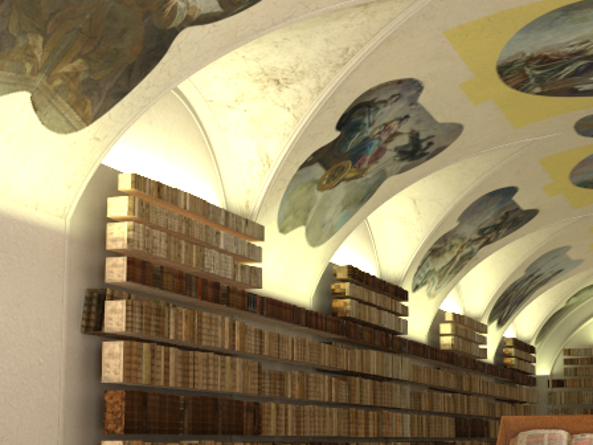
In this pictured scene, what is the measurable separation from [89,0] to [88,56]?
2.47ft

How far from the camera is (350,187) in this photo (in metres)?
19.3

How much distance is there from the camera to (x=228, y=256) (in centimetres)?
1575

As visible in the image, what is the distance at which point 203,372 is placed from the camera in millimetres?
14809

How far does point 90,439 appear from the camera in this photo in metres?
13.4

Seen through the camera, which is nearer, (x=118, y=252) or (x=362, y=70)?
(x=118, y=252)

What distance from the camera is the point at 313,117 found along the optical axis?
16480 mm

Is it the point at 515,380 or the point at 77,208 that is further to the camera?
the point at 515,380

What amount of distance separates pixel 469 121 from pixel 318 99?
13.8 ft

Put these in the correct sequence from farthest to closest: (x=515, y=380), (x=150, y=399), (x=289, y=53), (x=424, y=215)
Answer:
(x=515, y=380)
(x=424, y=215)
(x=289, y=53)
(x=150, y=399)

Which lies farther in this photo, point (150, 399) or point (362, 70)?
point (362, 70)

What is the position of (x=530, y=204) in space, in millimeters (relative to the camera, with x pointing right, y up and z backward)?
(5206, 395, -26124)

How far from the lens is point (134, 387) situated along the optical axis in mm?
14417

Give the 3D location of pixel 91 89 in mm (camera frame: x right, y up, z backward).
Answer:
(-2166, 1407, -12486)

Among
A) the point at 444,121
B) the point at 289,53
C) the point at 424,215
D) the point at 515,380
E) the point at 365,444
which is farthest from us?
the point at 515,380

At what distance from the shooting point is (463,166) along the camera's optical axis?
22.5m

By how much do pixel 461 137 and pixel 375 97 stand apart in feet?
11.7

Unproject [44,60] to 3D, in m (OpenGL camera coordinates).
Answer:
(-2.48, 1.59, -11.62)

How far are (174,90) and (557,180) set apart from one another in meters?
11.6

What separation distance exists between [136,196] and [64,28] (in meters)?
2.81

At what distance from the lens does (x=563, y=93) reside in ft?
63.7

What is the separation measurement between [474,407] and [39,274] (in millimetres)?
18895

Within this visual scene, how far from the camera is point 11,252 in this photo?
39.4ft
